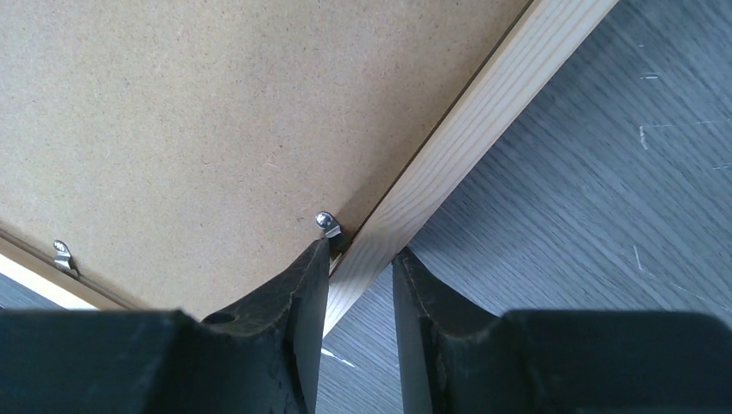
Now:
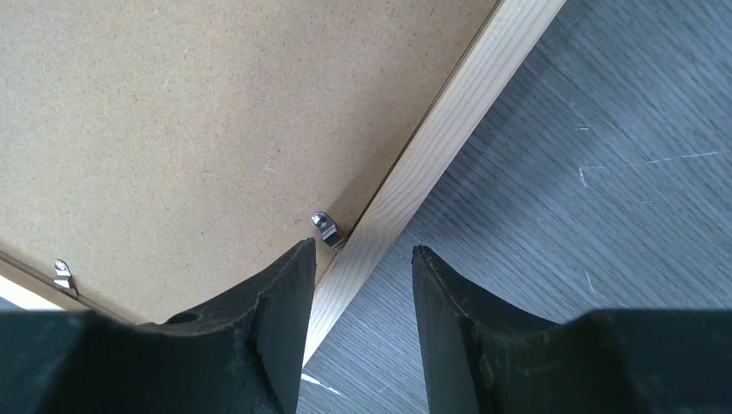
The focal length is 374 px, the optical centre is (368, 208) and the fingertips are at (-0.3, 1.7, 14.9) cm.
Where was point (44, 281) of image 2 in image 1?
[44, 260]
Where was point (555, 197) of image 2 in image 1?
[607, 161]
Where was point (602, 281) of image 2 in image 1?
[653, 259]
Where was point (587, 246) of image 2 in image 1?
[639, 218]
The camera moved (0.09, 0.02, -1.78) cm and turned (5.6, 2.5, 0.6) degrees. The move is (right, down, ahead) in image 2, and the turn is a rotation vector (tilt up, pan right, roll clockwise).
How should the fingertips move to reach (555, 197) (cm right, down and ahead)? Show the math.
In image 1: (607, 161)
Lens distortion: small
Corrected for the turn = (607, 161) rotated by (-5.6, -2.5, -0.6) degrees = (583, 196)
Shift in x = 583 - 555 = 28 px
Pixels from centre = 583 - 368 = 215 px
Depth = (focal length * move right - pixels from centre * move ahead) / shift = (374 * 0.09 - 215 * (-1.78)) / 28 = (33.66 - (-382.7)) / 28 = 416.36 / 28 = 14.9 cm
Right of the camera = (x - centre x) * depth / focal length = (555 - 368) * 14.9 / 374 = 7.5 cm
Down from the camera = (y - centre y) * depth / focal length = (197 - 208) * 14.9 / 374 = -0.4 cm
From the fingertips = (right, down, depth) - fingertips = (7.5, -0.4, 14.9) - (-0.3, 1.7, 14.9) = (7.8, -2.1, 0.0) cm
Would the fingertips close on that exact spot? no
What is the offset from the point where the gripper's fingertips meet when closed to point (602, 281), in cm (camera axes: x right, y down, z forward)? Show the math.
In image 1: (653, 259)
Lens distortion: small
Corrected for the turn = (653, 259) rotated by (-5.6, -2.5, -0.6) degrees = (633, 292)
Shift in x = 633 - 602 = 31 px
Pixels from centre = 633 - 368 = 265 px
Depth = (focal length * move right - pixels from centre * move ahead) / shift = (374 * 0.09 - 265 * (-1.78)) / 31 = (33.66 - (-471.7)) / 31 = 505.36 / 31 = 16.3 cm
Right of the camera = (x - centre x) * depth / focal length = (602 - 368) * 16.3 / 374 = 10.2 cm
Down from the camera = (y - centre y) * depth / focal length = (281 - 208) * 16.3 / 374 = 3.2 cm
From the fingertips = (right, down, depth) - fingertips = (10.2, 3.2, 16.3) - (-0.3, 1.7, 14.9) = (10.5, 1.5, 1.4) cm
Would the fingertips close on that exact spot? no
